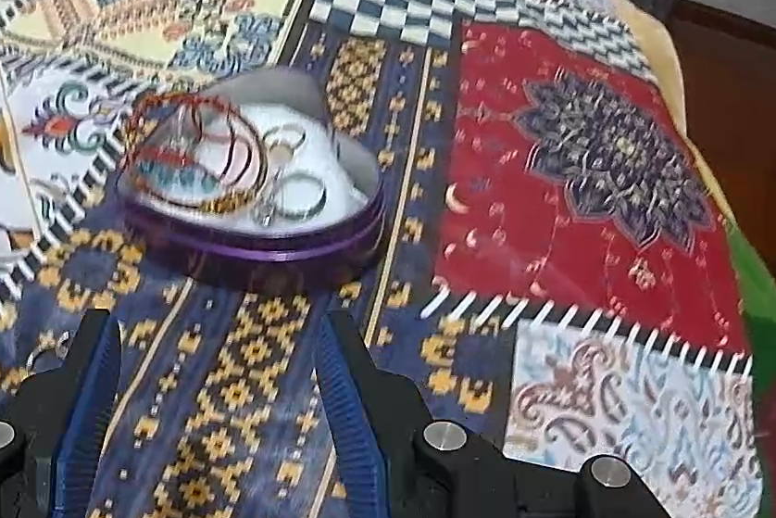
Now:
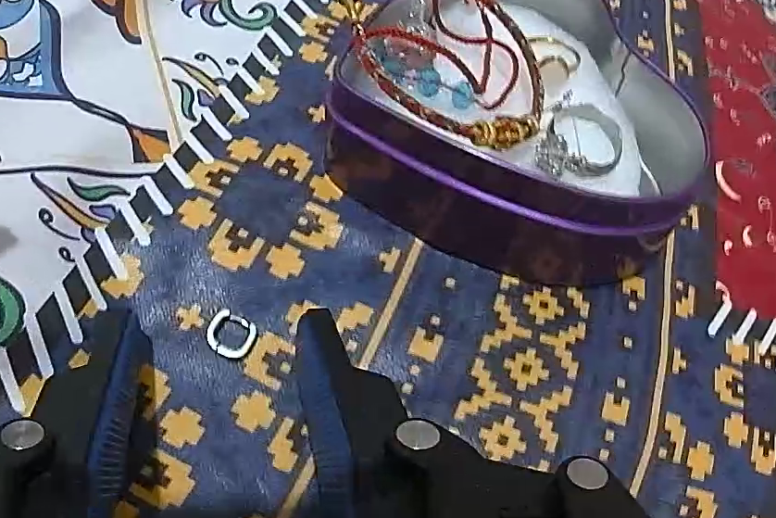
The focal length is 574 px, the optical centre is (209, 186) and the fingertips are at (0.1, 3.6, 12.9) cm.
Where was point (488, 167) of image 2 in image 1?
[202, 229]
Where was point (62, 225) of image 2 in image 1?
out of view
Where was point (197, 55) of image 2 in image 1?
[52, 175]
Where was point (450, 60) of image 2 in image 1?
[197, 160]
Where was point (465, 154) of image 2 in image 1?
[187, 223]
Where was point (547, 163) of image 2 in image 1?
[261, 217]
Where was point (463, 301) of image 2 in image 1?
[217, 314]
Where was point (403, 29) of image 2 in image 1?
[166, 145]
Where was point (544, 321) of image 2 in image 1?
[272, 320]
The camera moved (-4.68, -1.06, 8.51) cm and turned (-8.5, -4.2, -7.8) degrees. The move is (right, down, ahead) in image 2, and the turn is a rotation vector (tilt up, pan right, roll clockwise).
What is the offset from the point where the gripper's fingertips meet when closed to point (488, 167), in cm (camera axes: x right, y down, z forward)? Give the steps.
Same point in image 1: (202, 229)
Lens distortion: too large to triangulate
Depth by eye ≈ 11.0 cm
Right of the camera ≈ 5.8 cm
Down from the camera ≈ -0.4 cm
Offset = (right, down, depth) − fingertips = (5.8, -0.4, 11.0) − (0.1, 3.6, 12.9) = (5.7, -4.0, -1.9) cm
If I closed now, would that point be between the fingertips? no
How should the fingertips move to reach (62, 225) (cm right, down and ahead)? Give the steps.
Same point in image 1: out of view, so can't triangulate
Depth by eye ≈ 13.1 cm
Right of the camera = (x − centre x) × depth ÷ focal length = (62 − 209) × 13.1 ÷ 574 = -3.4 cm
Down from the camera = (y − centre y) × depth ÷ focal length = (225 − 186) × 13.1 ÷ 574 = 0.9 cm
Offset = (right, down, depth) − fingertips = (-3.4, 0.9, 13.1) − (0.1, 3.6, 12.9) = (-3.5, -2.7, 0.2) cm
If I closed now, would that point be between the fingertips? no
